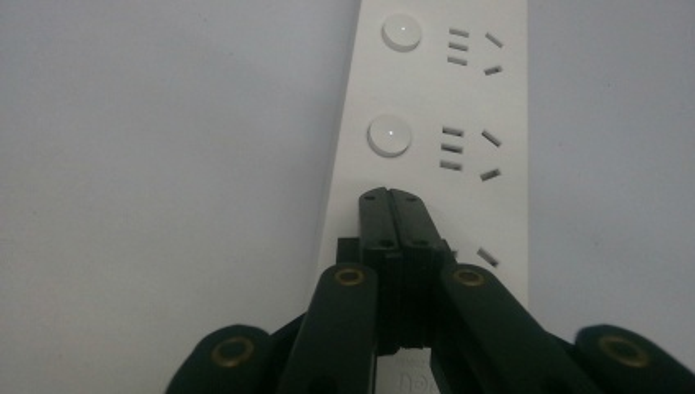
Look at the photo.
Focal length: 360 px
1. Where along the depth axis is the point at (386,173), counting from the camera, in mm? Answer in a sentence.
The distance between the camera and the point at (386,173) comes out to 115 mm.
2. Quick one: depth of the point at (81,100), in mm? Answer in a sentence.
The point at (81,100) has a depth from the camera of 139 mm.
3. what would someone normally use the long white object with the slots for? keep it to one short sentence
it's for plugging in several electrical devices at once.
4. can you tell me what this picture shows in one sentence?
a dark robot gripper with closed jaws is over a white power strip with round buttons and slotted outlets, on a plain pale surface.
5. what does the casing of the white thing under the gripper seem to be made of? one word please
plastic
